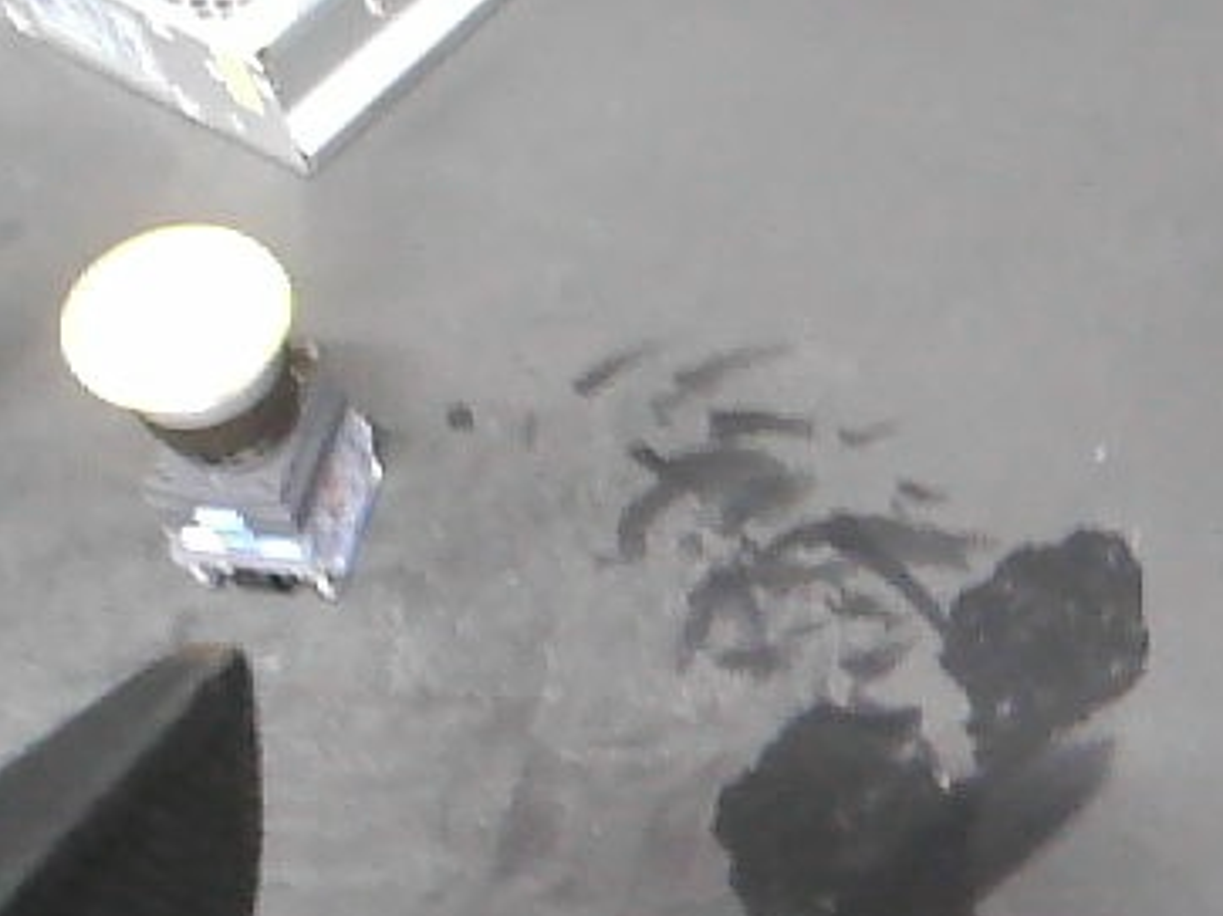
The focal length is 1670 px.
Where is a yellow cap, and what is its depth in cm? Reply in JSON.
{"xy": [177, 322], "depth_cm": 30.1}
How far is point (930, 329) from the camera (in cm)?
38.6
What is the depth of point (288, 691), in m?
0.34
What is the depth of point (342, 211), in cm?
41.8
